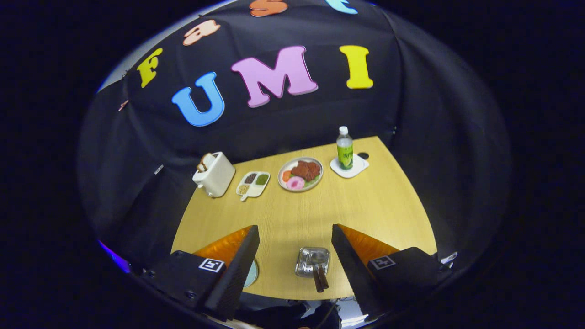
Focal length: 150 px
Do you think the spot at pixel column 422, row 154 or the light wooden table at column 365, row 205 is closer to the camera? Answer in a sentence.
Of the light wooden table at column 365, row 205 and the spot at pixel column 422, row 154, the one nearer the lens is the light wooden table at column 365, row 205.
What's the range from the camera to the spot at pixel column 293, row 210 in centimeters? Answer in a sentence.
The spot at pixel column 293, row 210 has a depth from the camera of 54.5 cm.
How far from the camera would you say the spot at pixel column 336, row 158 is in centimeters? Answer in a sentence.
Judging by eye, the spot at pixel column 336, row 158 is 70.5 cm from the camera.
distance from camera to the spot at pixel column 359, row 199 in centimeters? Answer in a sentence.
The spot at pixel column 359, row 199 is at a depth of 49.9 cm.
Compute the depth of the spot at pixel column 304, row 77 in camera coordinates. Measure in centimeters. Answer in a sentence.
Along the camera's viewing axis, the spot at pixel column 304, row 77 is 58.6 cm out.
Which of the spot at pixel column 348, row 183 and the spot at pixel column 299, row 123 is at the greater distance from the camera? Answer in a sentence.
Of the spot at pixel column 348, row 183 and the spot at pixel column 299, row 123, the one sitting further away is the spot at pixel column 299, row 123.
